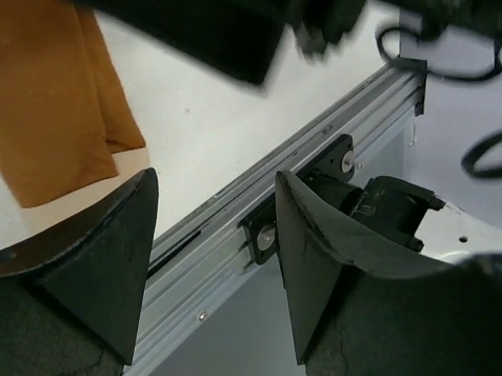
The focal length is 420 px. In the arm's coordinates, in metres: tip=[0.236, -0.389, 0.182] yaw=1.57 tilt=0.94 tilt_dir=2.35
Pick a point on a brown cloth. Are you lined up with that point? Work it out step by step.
Brown cloth: pixel (26, 60)
Where the gripper would land if lowered vertically: (57, 108)
Offset right in the picture ~ -0.014 m
Offset up in the picture ~ 0.029 m
Picture right, in the arm's axes = (cos(yaw), sin(yaw)) = (cos(1.57), sin(1.57)) = (0.001, 1.000)
Picture up, in the arm's axes = (-sin(yaw), cos(yaw)) = (-1.000, 0.001)
Move = offset right * picture right + offset up * picture up = -0.014 * (0.001, 1.000) + 0.029 * (-1.000, 0.001) = (-0.029, -0.014) m
New position = tip + move = (0.236, -0.389) + (-0.029, -0.014) = (0.207, -0.403) m
Length of the move = sqrt((-0.029)**2 + (-0.014)**2) = 0.032 m
Lined up (within 0.02 m)? 0.032 >= 0.02, so no
